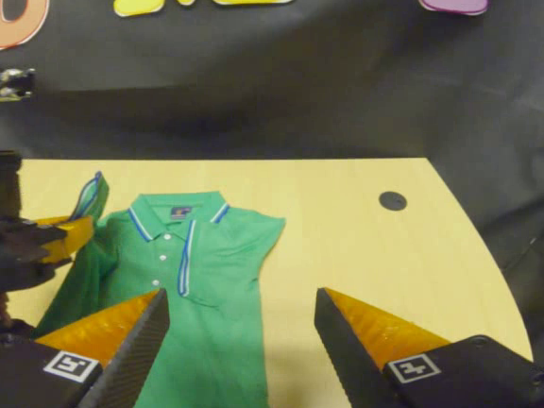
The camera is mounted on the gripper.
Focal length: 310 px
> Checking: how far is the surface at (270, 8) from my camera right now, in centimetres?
Close to 39.7 centimetres.
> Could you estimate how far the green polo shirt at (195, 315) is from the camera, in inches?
It's roughly 13.3 inches from the lens.
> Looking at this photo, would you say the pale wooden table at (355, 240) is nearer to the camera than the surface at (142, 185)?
Yes
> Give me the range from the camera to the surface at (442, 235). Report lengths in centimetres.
It's roughly 44.8 centimetres from the lens.
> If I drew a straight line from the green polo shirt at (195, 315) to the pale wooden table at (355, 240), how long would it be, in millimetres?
Close to 261 millimetres.
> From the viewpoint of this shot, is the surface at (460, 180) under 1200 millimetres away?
Yes
